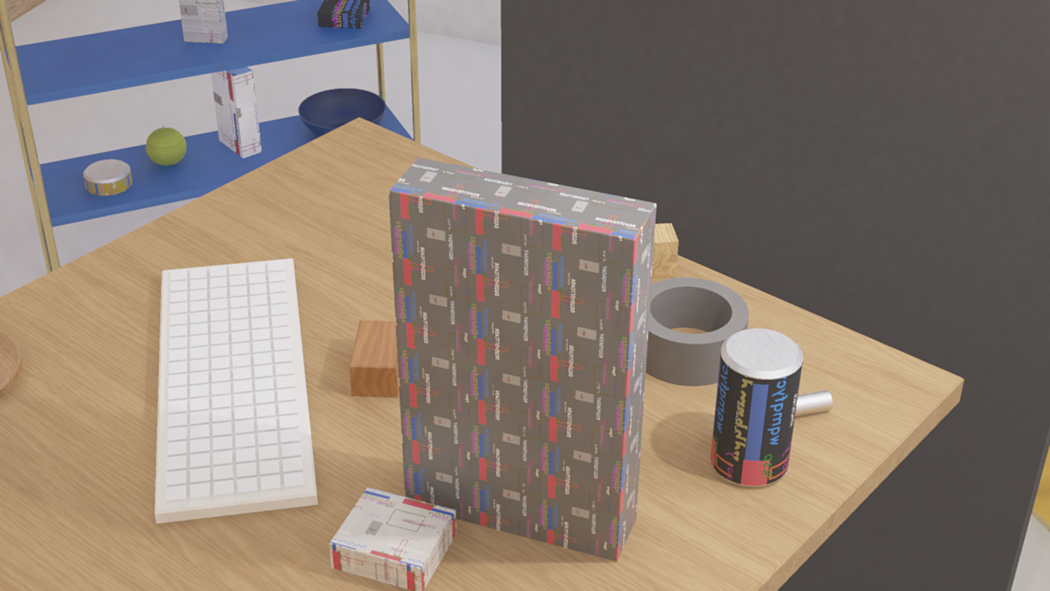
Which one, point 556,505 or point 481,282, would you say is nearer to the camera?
point 481,282

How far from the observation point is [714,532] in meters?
1.21

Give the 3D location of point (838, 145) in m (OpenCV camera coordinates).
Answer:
(0.354, -0.169, 1.696)

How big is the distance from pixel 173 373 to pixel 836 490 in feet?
1.95

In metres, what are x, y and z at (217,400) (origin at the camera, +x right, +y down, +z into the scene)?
(-0.270, 0.093, 1.322)

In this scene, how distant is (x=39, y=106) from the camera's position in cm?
362.4

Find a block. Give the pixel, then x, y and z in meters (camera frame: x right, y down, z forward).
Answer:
(664, 251), at (0.139, -0.044, 1.497)

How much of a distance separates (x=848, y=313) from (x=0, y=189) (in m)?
2.17

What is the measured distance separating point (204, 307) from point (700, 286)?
0.47 meters

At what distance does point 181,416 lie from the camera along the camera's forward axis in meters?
1.30

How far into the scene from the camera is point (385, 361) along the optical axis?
133.9 centimetres

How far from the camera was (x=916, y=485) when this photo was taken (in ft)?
6.05

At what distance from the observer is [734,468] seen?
124.7 cm

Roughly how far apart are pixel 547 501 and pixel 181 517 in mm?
298

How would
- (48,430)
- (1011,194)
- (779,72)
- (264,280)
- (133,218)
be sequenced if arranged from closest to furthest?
(48,430) → (264,280) → (1011,194) → (779,72) → (133,218)

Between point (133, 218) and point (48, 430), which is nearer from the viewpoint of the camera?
point (48, 430)

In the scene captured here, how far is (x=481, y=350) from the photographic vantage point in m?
1.11

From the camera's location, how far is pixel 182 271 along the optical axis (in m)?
1.49
